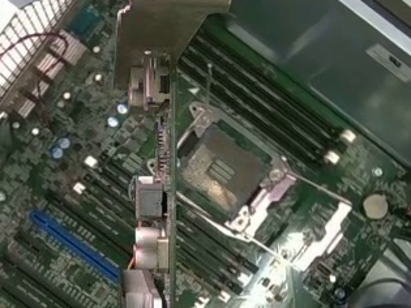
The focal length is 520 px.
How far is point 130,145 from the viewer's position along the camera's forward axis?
402mm

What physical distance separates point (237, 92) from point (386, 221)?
15.8cm

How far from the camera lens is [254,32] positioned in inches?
16.10

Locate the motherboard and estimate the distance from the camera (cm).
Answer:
(31,197), 39.1 cm

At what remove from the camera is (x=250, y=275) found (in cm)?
40.9

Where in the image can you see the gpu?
(154, 278)

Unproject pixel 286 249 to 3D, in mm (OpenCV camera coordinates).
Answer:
(63, 76, 415)

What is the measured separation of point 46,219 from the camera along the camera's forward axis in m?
0.382

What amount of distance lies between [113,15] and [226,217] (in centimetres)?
18.2

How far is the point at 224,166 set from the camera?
414mm

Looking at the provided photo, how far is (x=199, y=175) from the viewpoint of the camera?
1.345 ft

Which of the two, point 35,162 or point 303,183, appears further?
point 303,183

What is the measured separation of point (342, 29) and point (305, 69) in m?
0.093

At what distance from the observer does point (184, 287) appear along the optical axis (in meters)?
0.402

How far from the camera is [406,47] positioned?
0.284m

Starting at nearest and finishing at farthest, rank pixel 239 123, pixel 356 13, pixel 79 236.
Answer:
pixel 356 13, pixel 79 236, pixel 239 123

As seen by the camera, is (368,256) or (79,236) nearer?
(79,236)

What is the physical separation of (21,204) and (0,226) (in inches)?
0.97

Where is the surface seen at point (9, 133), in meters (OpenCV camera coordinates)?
(-0.152, -0.017, 0.389)
